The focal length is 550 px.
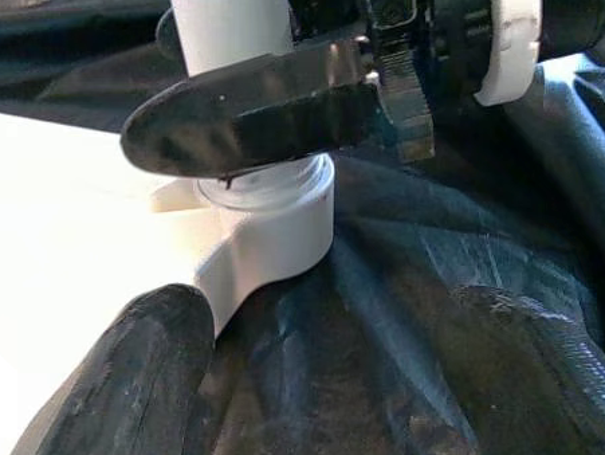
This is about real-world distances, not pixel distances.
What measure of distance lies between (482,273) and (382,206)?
0.178 ft

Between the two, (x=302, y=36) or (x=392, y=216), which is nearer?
(x=302, y=36)

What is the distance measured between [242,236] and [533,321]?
0.126 m

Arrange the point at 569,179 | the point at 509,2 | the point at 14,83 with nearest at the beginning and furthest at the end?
the point at 509,2, the point at 569,179, the point at 14,83

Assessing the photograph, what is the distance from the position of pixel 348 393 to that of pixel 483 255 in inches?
3.24

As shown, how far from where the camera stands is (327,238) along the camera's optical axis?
21.2cm

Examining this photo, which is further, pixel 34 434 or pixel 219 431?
pixel 219 431

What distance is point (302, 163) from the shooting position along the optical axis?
187mm

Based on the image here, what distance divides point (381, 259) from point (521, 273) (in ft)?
0.172

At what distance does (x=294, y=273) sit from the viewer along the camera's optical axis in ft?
0.681

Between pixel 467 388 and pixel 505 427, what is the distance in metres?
0.014

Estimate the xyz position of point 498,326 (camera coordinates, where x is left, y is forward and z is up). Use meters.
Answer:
(-0.029, 0.080, -0.015)

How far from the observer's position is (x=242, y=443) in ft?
0.542

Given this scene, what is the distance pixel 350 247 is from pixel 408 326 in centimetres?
4.6

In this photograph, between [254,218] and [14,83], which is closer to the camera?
[254,218]

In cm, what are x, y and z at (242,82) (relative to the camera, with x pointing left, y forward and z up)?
(1.5, 14.0, 3.6)

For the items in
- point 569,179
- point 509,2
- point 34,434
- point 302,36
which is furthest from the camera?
point 569,179

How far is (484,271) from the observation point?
8.27 inches

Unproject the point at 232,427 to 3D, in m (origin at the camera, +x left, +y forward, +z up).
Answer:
(0.022, 0.169, -0.064)

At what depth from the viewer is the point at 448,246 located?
22.3 centimetres

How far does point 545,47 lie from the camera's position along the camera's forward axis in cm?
14.6

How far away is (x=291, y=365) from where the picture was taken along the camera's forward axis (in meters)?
0.184

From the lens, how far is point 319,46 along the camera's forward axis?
0.451ft
